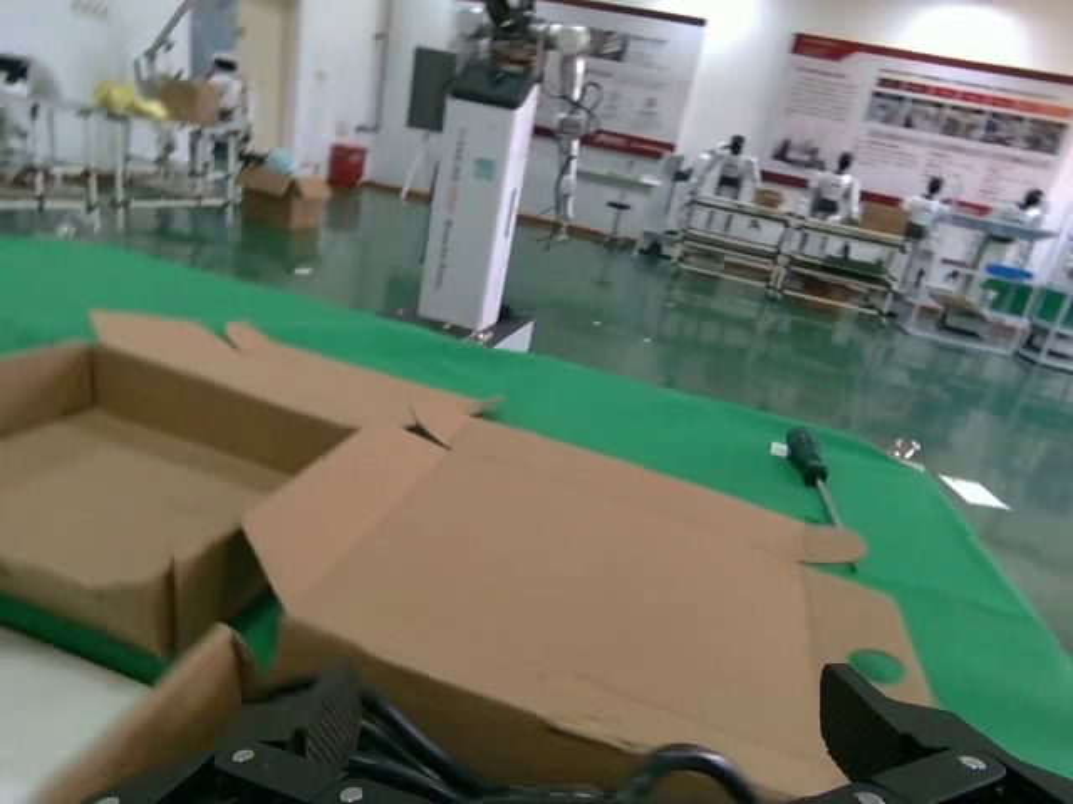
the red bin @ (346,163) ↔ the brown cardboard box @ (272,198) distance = 202.2 cm
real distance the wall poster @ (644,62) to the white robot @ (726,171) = 134.2 cm
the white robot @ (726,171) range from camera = 625.6 cm
